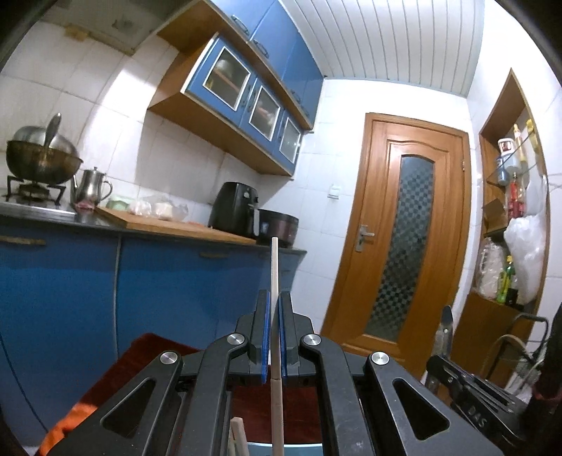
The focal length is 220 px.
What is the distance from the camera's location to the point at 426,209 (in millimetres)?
1192

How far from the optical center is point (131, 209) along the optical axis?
65.5 centimetres

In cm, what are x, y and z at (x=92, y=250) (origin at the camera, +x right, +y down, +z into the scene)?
(-43.2, 2.4, 37.5)

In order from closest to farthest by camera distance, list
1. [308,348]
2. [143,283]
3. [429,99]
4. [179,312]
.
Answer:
1. [308,348]
2. [143,283]
3. [179,312]
4. [429,99]

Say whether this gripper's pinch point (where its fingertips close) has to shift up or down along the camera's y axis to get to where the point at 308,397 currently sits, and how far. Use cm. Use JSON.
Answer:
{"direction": "down", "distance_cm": 24.3}

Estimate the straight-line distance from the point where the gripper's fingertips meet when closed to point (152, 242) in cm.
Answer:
52.9

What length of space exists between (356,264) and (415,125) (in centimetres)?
116.6

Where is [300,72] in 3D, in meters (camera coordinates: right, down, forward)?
(0.173, -1.191, 1.200)

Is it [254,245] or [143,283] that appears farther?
[254,245]

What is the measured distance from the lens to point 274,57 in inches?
36.38

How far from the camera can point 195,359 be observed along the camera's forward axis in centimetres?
7.1

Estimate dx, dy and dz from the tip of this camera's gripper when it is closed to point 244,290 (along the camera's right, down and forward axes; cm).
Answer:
(-14.9, 21.0, 88.3)

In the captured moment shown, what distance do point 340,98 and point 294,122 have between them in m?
0.54

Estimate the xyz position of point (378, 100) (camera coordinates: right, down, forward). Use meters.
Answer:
(0.839, -1.149, 1.369)

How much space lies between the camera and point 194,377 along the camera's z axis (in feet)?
0.21

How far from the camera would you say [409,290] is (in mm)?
1210

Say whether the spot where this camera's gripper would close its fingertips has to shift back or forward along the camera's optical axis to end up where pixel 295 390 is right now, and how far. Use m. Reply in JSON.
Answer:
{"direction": "forward", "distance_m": 0.191}

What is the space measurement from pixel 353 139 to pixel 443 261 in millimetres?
1092

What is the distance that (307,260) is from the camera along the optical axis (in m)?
1.54

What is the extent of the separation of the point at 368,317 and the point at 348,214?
28.50 inches

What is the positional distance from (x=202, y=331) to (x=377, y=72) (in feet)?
7.18

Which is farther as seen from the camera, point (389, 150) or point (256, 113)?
point (389, 150)

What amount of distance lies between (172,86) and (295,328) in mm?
1036

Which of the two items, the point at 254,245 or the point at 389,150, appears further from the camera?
the point at 389,150

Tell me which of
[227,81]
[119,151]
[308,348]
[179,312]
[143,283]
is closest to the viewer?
[308,348]

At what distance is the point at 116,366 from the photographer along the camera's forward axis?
0.745ft

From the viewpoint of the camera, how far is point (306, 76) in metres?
1.29
